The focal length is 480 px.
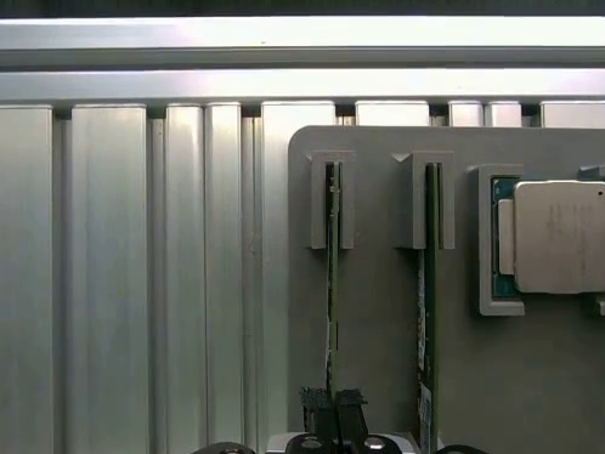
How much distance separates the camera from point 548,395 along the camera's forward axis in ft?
0.63

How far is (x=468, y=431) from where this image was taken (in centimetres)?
19.2

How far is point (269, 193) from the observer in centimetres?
19.9

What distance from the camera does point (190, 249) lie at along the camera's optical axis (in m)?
0.20

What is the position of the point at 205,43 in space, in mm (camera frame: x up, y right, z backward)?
(78, -41, -203)

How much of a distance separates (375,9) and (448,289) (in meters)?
1.01

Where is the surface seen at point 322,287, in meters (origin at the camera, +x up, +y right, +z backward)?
(-0.024, 0.008, -0.195)

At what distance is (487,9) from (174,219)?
1.10 meters

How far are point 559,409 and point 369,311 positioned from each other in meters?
0.09

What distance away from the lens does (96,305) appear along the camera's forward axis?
0.20 m

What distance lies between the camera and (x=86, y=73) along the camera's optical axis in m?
0.20

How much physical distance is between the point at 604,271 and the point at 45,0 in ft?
3.98

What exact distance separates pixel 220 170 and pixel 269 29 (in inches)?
2.53

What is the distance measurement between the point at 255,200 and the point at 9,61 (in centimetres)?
12.1

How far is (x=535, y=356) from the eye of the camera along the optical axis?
0.19 metres

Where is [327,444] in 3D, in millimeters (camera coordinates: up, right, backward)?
(-46, 5, -101)

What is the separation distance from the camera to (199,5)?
1049 mm

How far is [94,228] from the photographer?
0.20 metres
